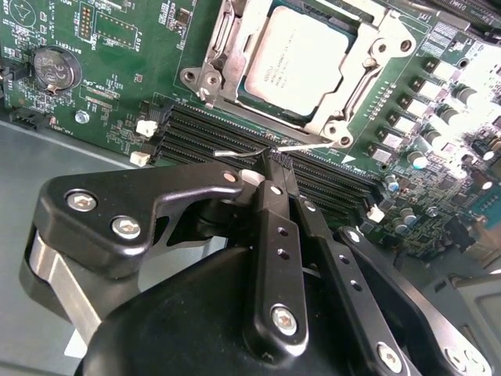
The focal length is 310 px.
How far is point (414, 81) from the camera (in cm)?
16.0
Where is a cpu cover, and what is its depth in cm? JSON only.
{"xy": [368, 72], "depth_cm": 15.6}
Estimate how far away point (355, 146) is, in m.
0.182
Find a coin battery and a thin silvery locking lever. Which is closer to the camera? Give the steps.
Coin battery: at (57, 66), depth ≈ 15.8 cm
Thin silvery locking lever: at (293, 148), depth ≈ 18.2 cm
Depths: 15.8 < 18.2
Answer: coin battery
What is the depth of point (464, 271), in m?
0.205
